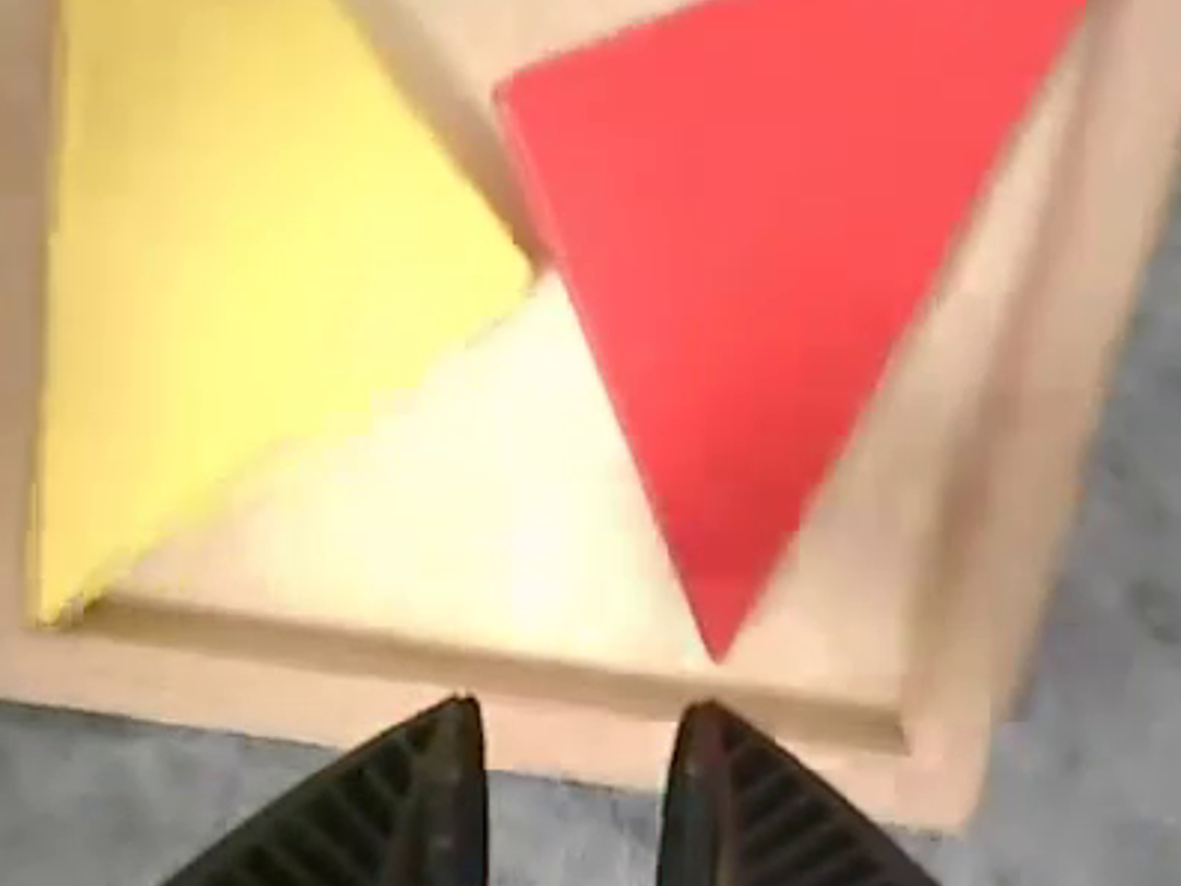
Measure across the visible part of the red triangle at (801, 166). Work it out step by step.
Actual size ≈ 4.4 cm
Endpoints: (586, 45), (950, 250)
Size in pixels = √((950 − 586)² + (250 − 45)²) = 418 px
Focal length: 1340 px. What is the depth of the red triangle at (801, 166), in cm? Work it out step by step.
Depth = focal length × actual size ÷ size in pixels = 1340 × 4.4 ÷ 418 = 14.1 cm
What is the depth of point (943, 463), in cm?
15.5
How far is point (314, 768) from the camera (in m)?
0.170
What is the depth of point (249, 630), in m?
0.159
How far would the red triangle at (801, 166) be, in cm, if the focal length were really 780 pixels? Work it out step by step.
Depth = focal length × actual size ÷ size in pixels = 780 × 4.4 ÷ 418 = 8.2 cm
